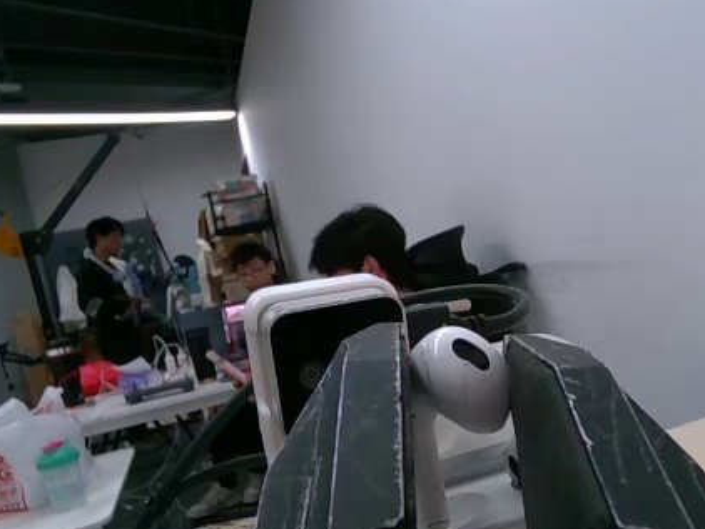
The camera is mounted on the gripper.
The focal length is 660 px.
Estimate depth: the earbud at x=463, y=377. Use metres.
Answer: 0.094 m
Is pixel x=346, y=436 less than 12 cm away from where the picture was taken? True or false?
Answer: True
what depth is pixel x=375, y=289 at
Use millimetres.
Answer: 199 mm
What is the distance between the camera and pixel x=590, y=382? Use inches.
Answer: 2.9 in
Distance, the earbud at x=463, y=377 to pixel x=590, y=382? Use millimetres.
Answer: 24 mm
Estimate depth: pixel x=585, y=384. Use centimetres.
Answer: 7.2 cm
